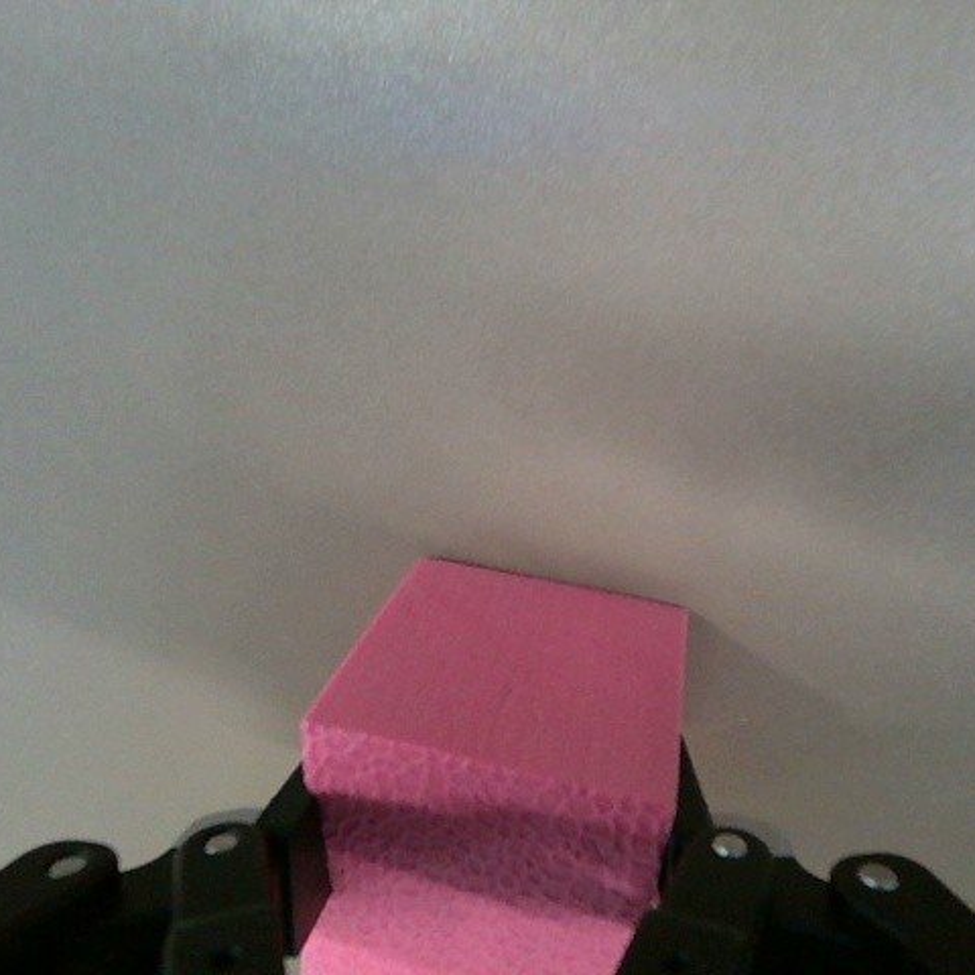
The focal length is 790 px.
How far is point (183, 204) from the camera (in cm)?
15.8
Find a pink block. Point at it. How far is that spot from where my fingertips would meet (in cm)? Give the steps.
Where the fingertips would meet: at (501, 793), depth ~ 16.4 cm
Pink block: at (492, 740), depth ~ 12.6 cm
Forward = object depth - fingertip depth = 12.6 - 16.4 = -3.8 cm
Right of the fingertips ~ 0.1 cm
Down from the fingertips ~ -2.3 cm
Distance = sqrt(forward**2 + right**2 + down**2) = sqrt((-3.8)**2 + 0.1**2 + (-2.3)**2) = 4.4 cm
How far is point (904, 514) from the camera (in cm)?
15.2
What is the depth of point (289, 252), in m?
0.16
